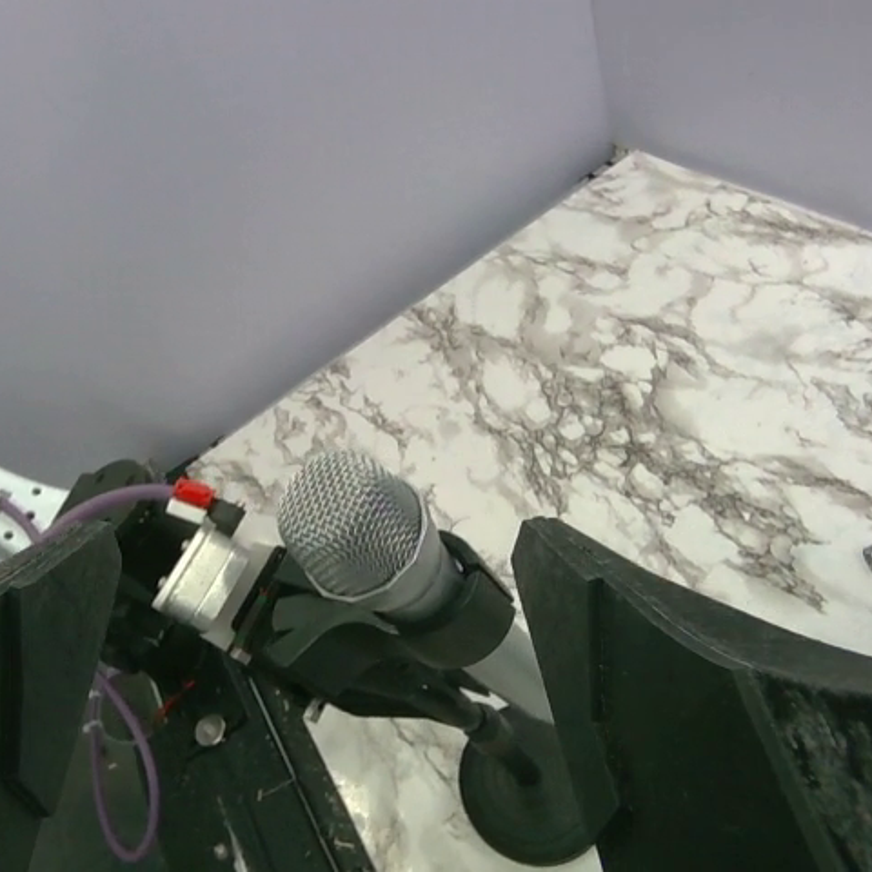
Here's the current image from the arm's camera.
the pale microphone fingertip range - 81 millimeters.
